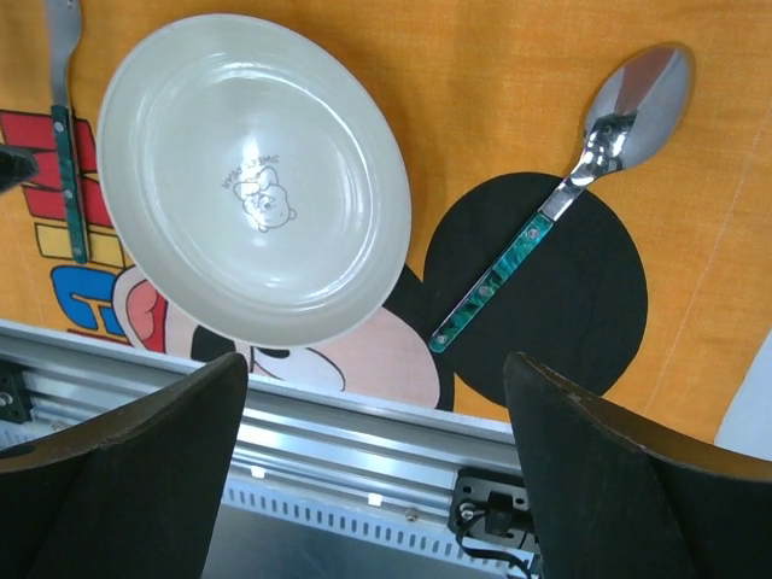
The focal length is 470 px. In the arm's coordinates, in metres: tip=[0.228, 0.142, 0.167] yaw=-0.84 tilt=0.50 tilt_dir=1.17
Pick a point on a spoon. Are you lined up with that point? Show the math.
Spoon: at (636, 109)
Spot straight below the gripper: (434, 226)
Offset right in the image ≈ 0.097 m
Offset up in the image ≈ 0.070 m
Image right, in the arm's axes = (cos(yaw), sin(yaw)) = (cos(-0.84), sin(-0.84)) = (0.667, -0.745)
Image up, in the arm's axes = (-sin(yaw), cos(yaw)) = (0.745, 0.667)
Move = offset right × image right + offset up × image up = 0.097 × (0.667, -0.745) + 0.070 × (0.745, 0.667) = (0.117, -0.026) m
Goal = tip + move = (0.228, 0.142) + (0.117, -0.026) = (0.345, 0.116) m
Length of the move = √(0.117² + (-0.026)²) = 0.120 m
Lined up (within 0.02 m)? 0.120 ≥ 0.02, so no
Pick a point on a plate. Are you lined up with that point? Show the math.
Plate: at (253, 177)
Spot straight below the gripper: (434, 226)
Offset right in the image ≈ -0.113 m
Offset up in the image ≈ 0.024 m
Image right, in the arm's axes = (cos(yaw), sin(yaw)) = (cos(-0.84), sin(-0.84)) = (0.667, -0.745)
Image up, in the arm's axes = (-sin(yaw), cos(yaw)) = (0.745, 0.667)
Move = offset right × image right + offset up × image up = -0.113 × (0.667, -0.745) + 0.024 × (0.745, 0.667) = (-0.057, 0.100) m
Goal = tip + move = (0.228, 0.142) + (-0.057, 0.100) = (0.171, 0.242) m
Length of the move = √((-0.057)² + 0.100²) = 0.115 m
Lined up (within 0.02 m)? 0.115 ≥ 0.02, so no
